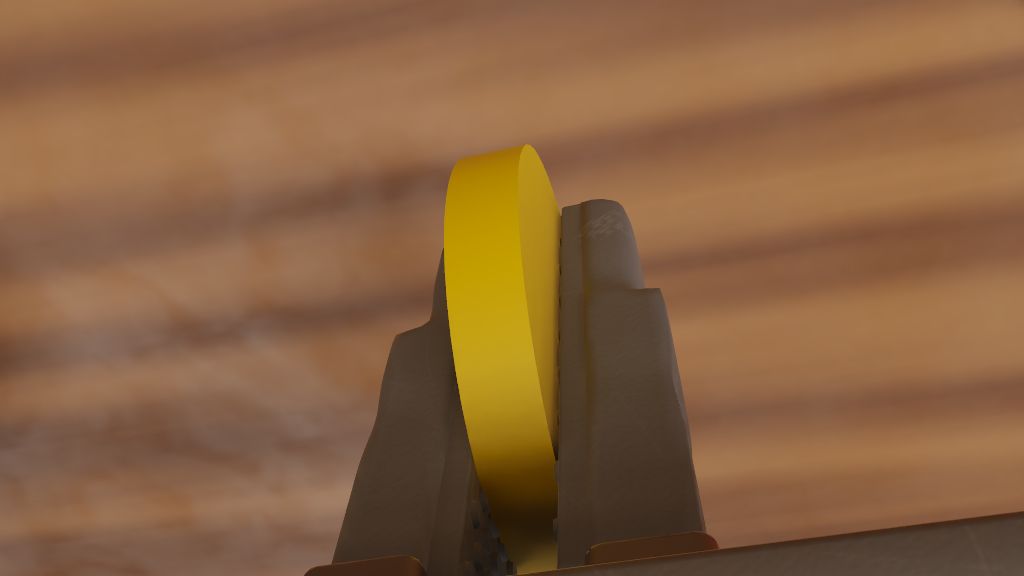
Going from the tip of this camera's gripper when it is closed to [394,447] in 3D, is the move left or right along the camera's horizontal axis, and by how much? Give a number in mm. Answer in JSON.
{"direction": "left", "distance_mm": 20}

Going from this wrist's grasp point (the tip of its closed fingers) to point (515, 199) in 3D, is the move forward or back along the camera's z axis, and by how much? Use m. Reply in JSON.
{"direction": "back", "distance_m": 0.048}

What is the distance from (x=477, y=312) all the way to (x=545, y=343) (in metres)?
0.01

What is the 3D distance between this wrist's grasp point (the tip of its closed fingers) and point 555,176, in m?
0.07

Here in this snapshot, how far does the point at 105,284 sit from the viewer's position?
246mm

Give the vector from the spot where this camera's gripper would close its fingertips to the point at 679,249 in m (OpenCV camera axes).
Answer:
(0.037, -0.005, 0.075)

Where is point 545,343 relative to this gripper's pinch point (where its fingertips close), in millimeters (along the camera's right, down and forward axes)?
(-2, 11, -47)

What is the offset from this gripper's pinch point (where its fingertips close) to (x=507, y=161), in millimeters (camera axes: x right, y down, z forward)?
(-6, -11, -40)

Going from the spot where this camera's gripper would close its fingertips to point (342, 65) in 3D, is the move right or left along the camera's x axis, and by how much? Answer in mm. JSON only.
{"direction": "left", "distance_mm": 45}

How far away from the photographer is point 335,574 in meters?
0.09

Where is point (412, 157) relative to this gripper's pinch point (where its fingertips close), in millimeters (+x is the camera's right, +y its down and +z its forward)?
(-30, -27, 66)

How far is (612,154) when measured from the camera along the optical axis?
21.6cm

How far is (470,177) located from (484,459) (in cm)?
3.5

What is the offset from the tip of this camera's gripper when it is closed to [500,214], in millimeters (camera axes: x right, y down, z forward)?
(-7, -4, -49)

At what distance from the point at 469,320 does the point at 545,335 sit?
12mm

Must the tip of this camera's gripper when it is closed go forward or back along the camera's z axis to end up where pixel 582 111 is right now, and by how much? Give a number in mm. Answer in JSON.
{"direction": "forward", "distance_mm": 56}

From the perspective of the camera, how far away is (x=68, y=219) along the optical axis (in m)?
0.24

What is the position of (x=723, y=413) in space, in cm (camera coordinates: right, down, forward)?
(6.0, 3.6, 25.7)

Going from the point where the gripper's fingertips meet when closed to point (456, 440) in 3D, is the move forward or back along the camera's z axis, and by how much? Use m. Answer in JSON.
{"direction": "back", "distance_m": 0.049}

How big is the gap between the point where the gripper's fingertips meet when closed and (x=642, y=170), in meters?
0.07
